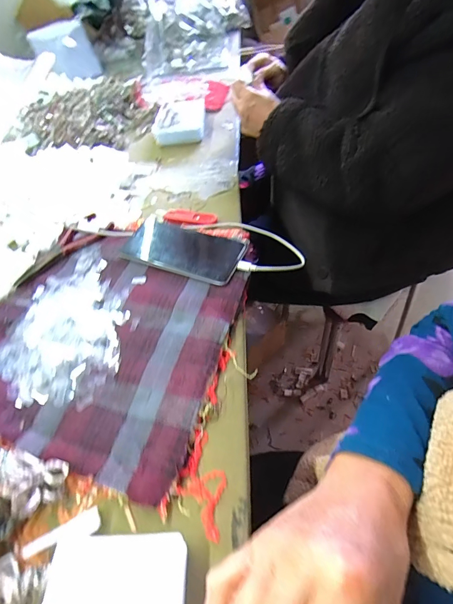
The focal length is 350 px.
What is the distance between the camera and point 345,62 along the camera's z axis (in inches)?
19.12

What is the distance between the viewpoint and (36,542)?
27.8cm

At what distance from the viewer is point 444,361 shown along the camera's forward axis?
303 mm

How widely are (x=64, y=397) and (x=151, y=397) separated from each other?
0.289 ft

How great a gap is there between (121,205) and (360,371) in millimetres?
928

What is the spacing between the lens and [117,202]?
587mm

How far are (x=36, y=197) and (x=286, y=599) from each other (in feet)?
2.118

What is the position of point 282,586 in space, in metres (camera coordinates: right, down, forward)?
(0.027, 0.137, 0.171)

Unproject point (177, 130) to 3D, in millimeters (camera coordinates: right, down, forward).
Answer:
(-96, -336, 694)

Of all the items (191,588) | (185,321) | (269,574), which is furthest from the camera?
(185,321)

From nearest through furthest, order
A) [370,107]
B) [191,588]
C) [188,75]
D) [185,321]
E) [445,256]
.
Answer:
[191,588]
[185,321]
[370,107]
[445,256]
[188,75]

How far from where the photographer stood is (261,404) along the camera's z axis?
1125 mm

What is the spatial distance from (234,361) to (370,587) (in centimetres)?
23.2

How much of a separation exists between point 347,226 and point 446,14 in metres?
0.266

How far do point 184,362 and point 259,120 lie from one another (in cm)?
46.0

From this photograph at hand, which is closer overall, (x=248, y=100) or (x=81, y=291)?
(x=81, y=291)

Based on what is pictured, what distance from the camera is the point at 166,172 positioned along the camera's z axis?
2.137ft

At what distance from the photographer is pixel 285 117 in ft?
1.848

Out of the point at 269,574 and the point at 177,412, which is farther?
the point at 177,412

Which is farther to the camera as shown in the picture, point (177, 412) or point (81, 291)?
point (81, 291)

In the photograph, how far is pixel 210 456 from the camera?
0.316 m

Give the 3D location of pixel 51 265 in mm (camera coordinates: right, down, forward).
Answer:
(-237, -50, 481)

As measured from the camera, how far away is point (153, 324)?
15.68 inches
